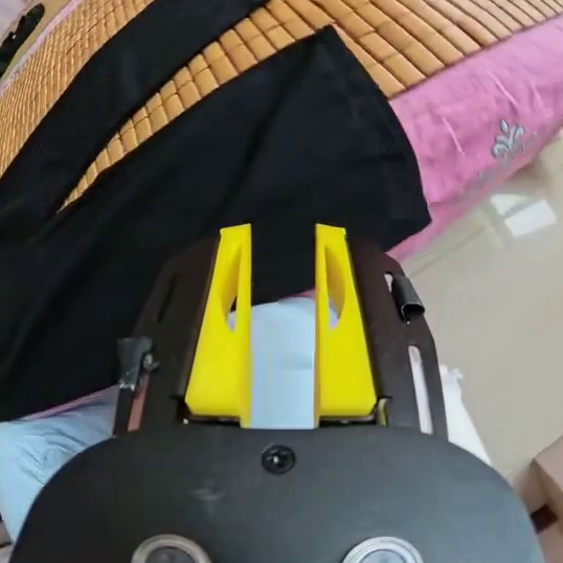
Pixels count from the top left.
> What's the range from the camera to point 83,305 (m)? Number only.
0.340
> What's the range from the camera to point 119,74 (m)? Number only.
0.351
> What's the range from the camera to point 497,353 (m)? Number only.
0.679
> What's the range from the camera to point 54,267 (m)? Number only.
0.344
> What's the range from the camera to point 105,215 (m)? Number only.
0.317
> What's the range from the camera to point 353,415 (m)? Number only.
0.063
